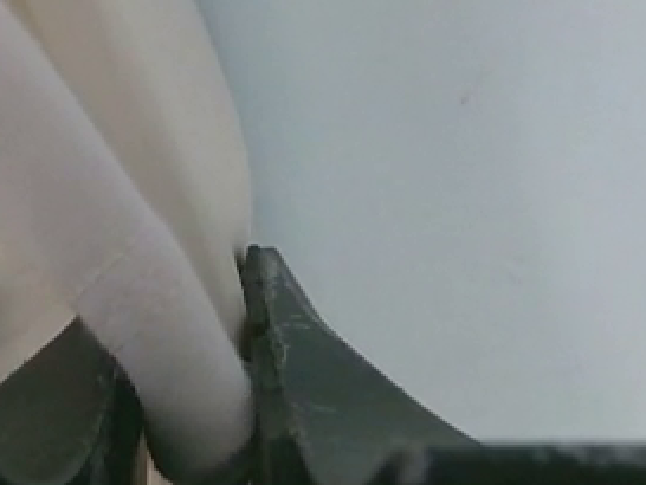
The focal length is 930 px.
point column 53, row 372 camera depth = 9.4 centimetres
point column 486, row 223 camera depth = 18.4 centimetres
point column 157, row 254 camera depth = 10.5 centimetres
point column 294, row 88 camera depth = 18.3 centimetres
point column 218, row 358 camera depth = 10.7 centimetres
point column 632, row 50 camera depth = 16.6 centimetres
